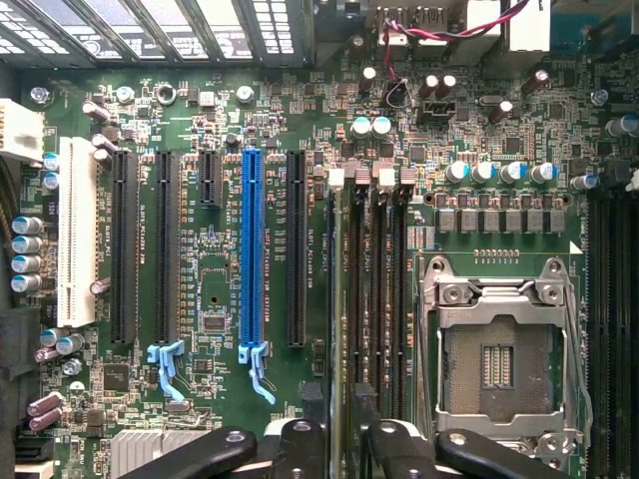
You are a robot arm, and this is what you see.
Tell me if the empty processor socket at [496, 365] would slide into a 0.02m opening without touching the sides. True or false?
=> False
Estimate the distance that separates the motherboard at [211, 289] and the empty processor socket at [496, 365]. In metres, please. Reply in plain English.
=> They're about 0.140m apart.
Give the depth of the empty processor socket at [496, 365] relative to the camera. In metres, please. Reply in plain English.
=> I'd estimate 0.185m.
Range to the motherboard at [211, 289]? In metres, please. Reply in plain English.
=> I'd estimate 0.188m.
